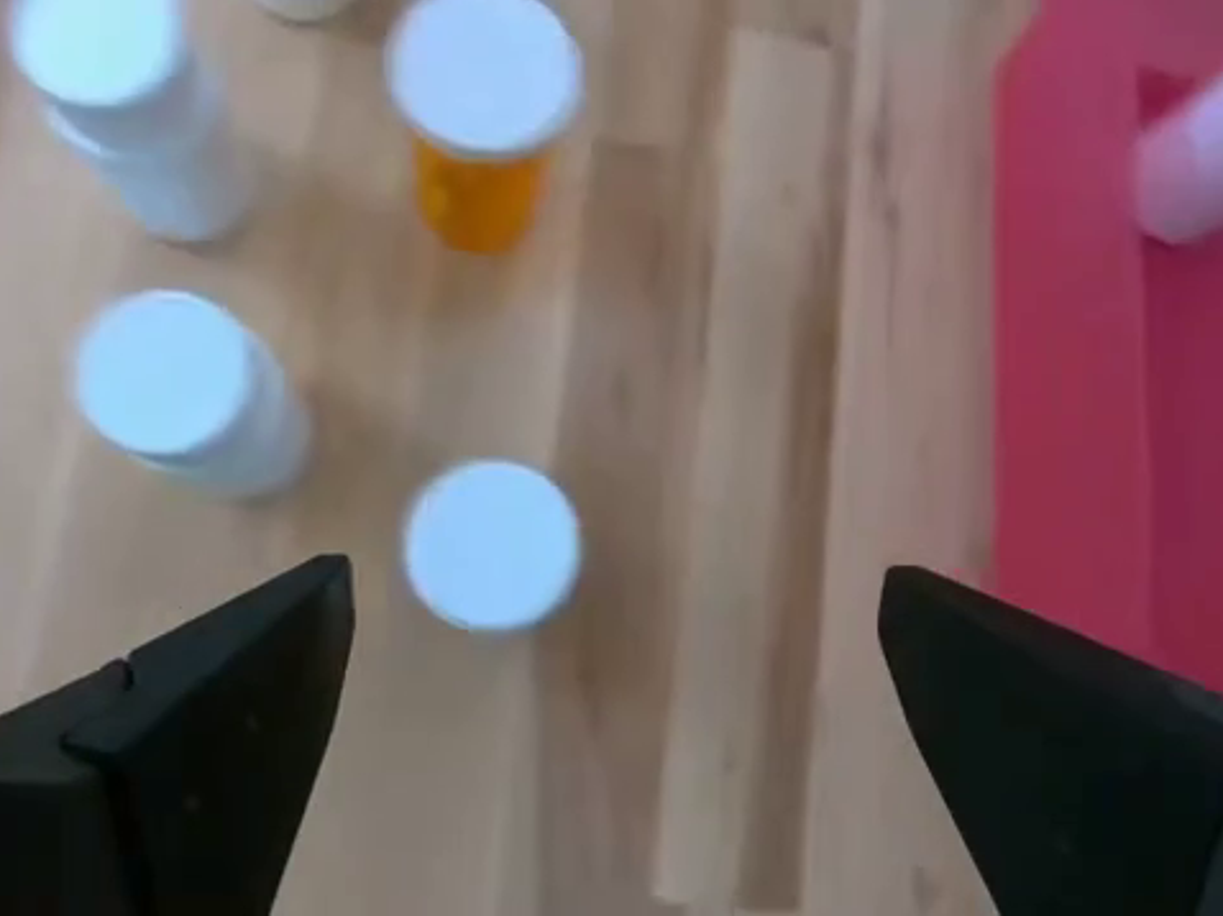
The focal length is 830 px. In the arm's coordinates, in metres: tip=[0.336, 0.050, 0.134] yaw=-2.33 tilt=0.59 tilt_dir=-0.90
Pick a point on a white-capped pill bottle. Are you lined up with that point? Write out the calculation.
White-capped pill bottle: at (492, 543)
Going straight down, the gripper lands at: (550, 637)
Gap right in the picture ≈ -0.018 m
Gap up in the picture ≈ 0.017 m
Picture right, in the arm's axes = (cos(yaw), sin(yaw)) = (cos(-2.33), sin(-2.33)) = (-0.688, -0.725)
Picture up, in the arm's axes = (-sin(yaw), cos(yaw)) = (0.725, -0.688)
Move = gap right · picture right + gap up · picture up = -0.018 · (-0.688, -0.725) + 0.017 · (0.725, -0.688) = (0.025, 0.001) m
Target = tip + move = (0.336, 0.050) + (0.025, 0.001) = (0.361, 0.051) m
Distance to move = √(0.025² + 0.001²) = 0.025 m
Lined up (within 0.02 m)? 0.025 ≥ 0.02, so no
